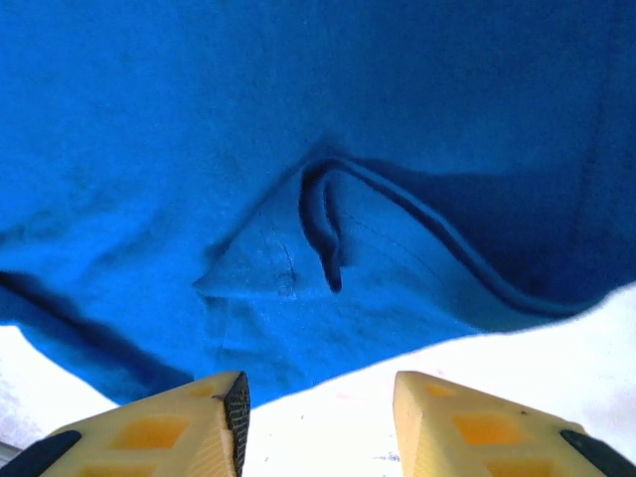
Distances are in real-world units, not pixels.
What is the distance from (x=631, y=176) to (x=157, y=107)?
0.129 metres

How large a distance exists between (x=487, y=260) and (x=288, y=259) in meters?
0.060

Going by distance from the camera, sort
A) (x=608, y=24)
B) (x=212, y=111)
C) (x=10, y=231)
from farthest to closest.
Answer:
1. (x=10, y=231)
2. (x=212, y=111)
3. (x=608, y=24)

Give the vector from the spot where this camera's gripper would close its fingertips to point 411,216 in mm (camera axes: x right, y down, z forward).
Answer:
(24, -42, 11)

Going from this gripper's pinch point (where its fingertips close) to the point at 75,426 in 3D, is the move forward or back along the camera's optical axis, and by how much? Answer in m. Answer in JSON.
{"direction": "back", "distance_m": 0.027}

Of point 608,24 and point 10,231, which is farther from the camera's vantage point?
point 10,231

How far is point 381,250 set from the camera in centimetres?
11.6

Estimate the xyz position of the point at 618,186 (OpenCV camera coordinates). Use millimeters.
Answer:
(65, -12, 84)

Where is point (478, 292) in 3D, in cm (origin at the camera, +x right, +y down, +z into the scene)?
(4.2, 1.3, 10.2)

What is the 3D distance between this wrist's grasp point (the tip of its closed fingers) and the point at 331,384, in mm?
72

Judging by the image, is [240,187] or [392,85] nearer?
[392,85]

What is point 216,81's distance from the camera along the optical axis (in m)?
0.112

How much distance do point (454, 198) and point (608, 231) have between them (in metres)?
0.035

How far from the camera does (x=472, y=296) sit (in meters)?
0.104

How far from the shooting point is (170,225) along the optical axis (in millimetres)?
150

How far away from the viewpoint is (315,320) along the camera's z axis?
14.4cm

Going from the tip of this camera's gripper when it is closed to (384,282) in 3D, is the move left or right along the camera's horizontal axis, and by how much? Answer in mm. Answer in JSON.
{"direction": "right", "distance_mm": 20}

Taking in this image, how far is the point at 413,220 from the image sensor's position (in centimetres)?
10.4

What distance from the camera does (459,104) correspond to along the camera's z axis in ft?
0.295

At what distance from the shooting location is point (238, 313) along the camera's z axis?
15.9cm

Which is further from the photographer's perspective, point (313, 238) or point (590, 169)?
point (313, 238)

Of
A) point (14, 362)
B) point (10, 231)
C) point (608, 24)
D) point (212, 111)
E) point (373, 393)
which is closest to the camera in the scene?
point (608, 24)

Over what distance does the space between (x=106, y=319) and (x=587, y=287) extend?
0.213 m

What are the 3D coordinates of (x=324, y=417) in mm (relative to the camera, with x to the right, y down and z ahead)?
(3, 79, 175)

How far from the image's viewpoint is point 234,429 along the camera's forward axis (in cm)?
8.3

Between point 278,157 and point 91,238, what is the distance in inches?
4.27

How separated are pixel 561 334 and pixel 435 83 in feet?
0.254
